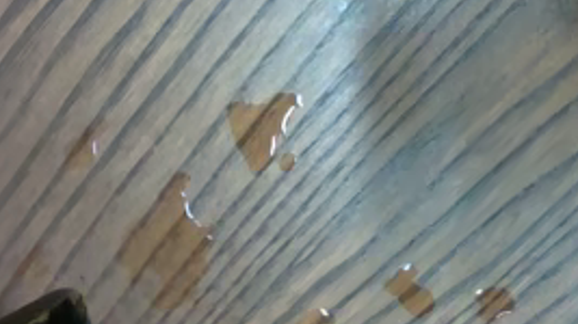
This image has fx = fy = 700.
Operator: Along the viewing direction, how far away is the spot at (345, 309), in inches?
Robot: 9.0 inches.
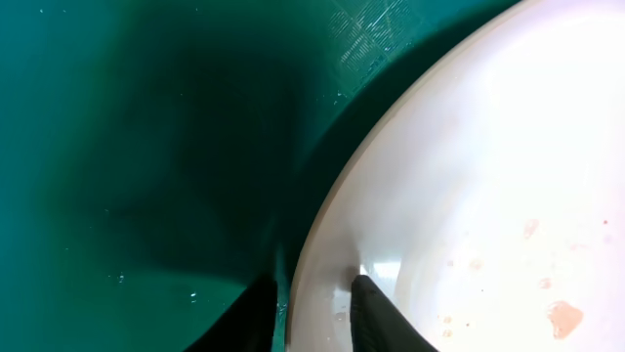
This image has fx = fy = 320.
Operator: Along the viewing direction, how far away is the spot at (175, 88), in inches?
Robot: 3.1 inches.
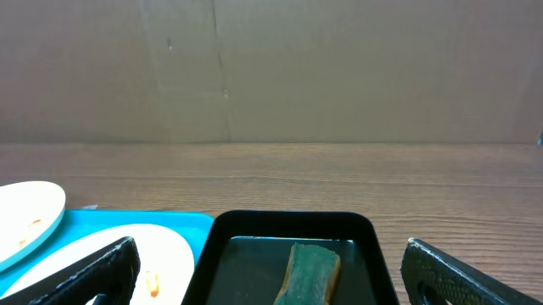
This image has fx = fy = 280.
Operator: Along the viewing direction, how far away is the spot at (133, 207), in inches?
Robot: 17.2 inches.
